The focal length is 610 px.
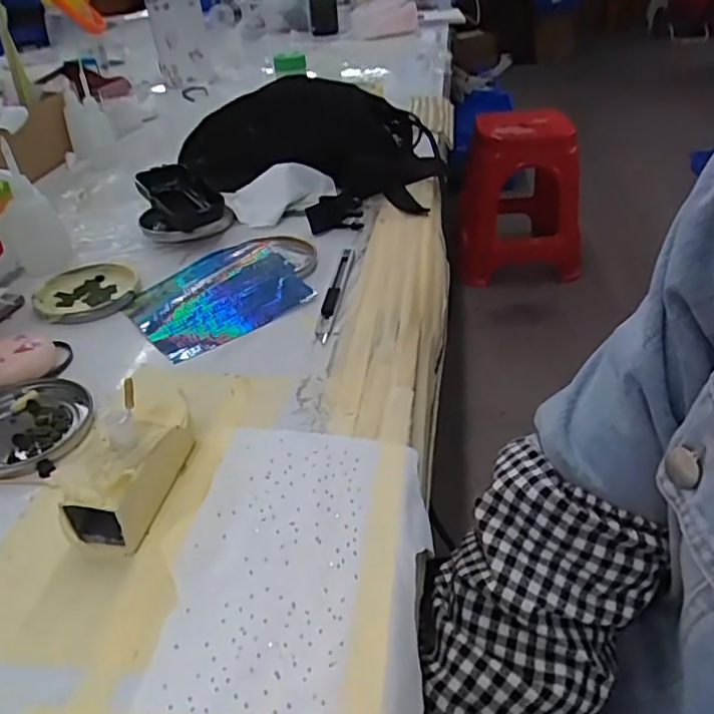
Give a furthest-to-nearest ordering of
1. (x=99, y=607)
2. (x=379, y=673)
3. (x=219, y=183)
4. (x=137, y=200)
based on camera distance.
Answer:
(x=219, y=183), (x=137, y=200), (x=99, y=607), (x=379, y=673)

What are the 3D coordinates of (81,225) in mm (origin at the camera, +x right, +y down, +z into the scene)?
(-278, -133, 614)

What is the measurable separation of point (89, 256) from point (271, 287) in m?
0.19

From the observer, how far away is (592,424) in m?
0.29

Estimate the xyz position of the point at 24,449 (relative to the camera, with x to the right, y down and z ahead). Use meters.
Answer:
(-0.191, 0.053, 0.350)

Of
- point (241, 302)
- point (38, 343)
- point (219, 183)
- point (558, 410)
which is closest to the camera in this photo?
point (558, 410)

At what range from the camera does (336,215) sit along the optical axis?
1.901 ft

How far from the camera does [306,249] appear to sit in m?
0.54

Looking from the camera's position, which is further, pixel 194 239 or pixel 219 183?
pixel 219 183

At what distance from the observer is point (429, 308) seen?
454mm

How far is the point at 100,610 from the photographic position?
0.27 metres

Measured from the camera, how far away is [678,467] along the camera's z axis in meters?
0.24

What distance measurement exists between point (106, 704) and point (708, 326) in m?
0.27

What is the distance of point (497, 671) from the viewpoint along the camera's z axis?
289 mm

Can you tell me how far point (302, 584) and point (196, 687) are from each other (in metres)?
0.06

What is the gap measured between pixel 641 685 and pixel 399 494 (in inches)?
7.03

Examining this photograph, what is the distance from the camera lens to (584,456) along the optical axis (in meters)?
0.29

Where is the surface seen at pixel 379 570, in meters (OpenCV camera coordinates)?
(0.010, 0.096, 0.273)

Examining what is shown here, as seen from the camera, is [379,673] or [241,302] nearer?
[379,673]

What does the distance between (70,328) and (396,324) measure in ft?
0.81

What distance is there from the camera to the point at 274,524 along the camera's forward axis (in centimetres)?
29.7

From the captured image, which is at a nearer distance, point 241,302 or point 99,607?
point 99,607

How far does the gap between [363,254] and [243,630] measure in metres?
0.34
